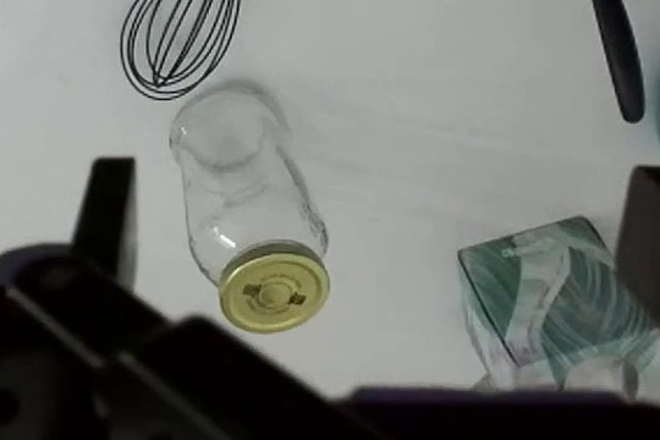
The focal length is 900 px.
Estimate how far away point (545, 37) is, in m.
0.68
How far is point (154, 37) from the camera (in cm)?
63.0
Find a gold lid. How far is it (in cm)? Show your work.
Position in the image: (276, 275)
Edges: (219, 288), (328, 288)
Size in the image = 328 − 219 = 109 px
Actual size ≈ 6.4 cm
Distance = focal length × actual size ÷ size in the image = 900 × 6.4 ÷ 109 = 52.8 cm
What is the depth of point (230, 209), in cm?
55.7
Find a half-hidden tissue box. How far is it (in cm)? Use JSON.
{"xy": [565, 334], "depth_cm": 70.8}
